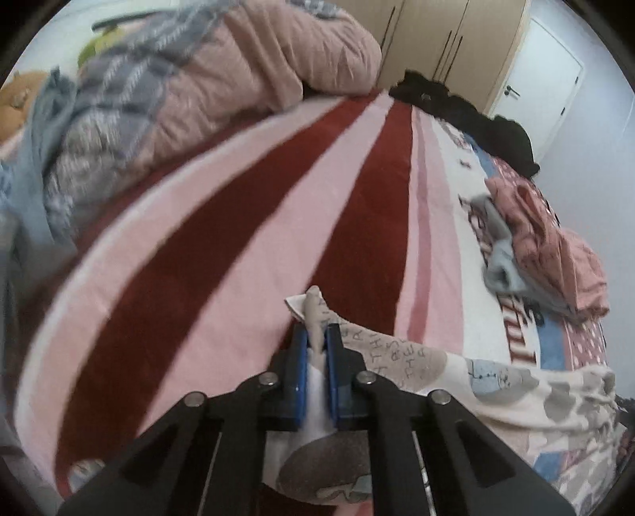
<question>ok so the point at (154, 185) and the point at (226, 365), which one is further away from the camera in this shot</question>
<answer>point at (154, 185)</answer>
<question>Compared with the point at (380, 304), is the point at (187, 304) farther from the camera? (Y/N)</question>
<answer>N.</answer>
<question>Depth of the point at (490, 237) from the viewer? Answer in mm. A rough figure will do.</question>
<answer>294</answer>
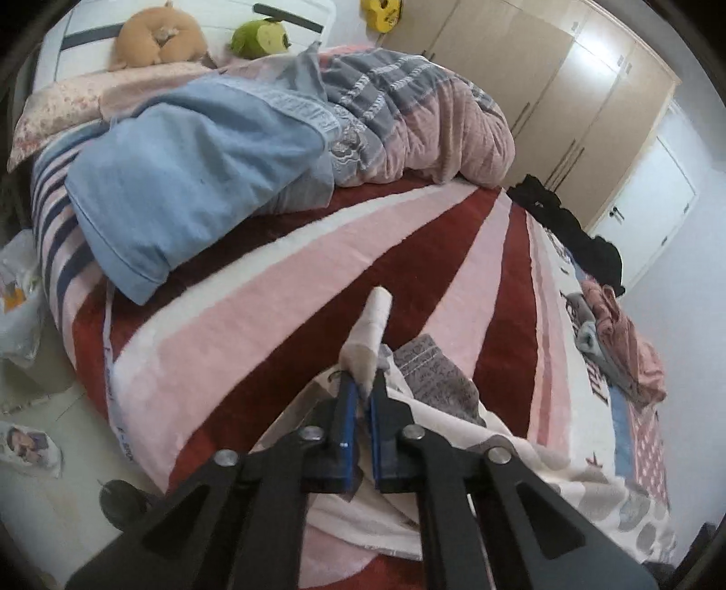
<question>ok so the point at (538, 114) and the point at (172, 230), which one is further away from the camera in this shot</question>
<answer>point at (538, 114)</answer>
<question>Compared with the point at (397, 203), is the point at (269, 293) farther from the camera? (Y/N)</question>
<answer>N.</answer>
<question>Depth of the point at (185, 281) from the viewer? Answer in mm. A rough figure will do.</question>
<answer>177</answer>
